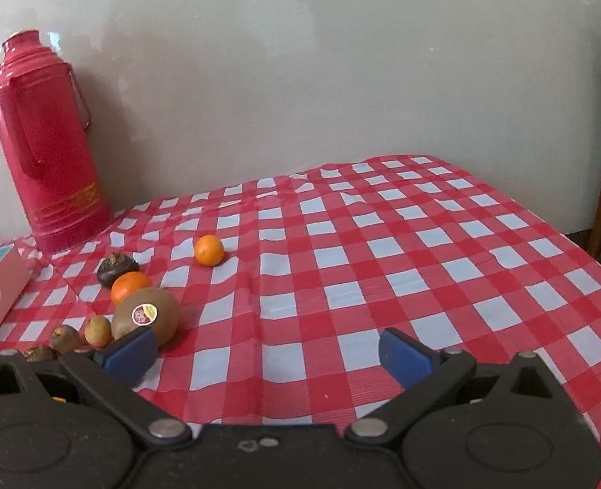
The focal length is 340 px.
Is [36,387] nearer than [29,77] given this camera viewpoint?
Yes

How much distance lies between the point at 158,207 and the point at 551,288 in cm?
53.6

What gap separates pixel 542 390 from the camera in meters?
0.066

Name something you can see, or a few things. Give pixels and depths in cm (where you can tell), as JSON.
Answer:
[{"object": "orange", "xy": [131, 286]}, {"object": "kiwi", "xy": [146, 315], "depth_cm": 22.6}]

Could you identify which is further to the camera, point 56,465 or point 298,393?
point 298,393

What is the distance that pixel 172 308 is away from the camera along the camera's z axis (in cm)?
24.5

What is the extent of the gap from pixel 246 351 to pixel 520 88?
716 millimetres

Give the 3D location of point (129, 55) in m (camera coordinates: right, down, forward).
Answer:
(-0.274, -0.315, 0.454)

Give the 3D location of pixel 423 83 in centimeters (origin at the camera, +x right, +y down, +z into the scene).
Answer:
(22.3, -28.4, 53.7)

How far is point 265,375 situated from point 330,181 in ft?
1.165

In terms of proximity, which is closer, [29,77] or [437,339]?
[437,339]

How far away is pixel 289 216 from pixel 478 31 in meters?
0.519

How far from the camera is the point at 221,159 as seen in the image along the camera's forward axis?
1.825 ft

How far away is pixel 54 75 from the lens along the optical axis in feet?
1.148

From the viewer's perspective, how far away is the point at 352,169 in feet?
1.801

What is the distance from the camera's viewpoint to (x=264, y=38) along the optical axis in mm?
477

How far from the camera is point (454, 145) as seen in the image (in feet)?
1.947

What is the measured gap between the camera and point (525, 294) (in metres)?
0.237
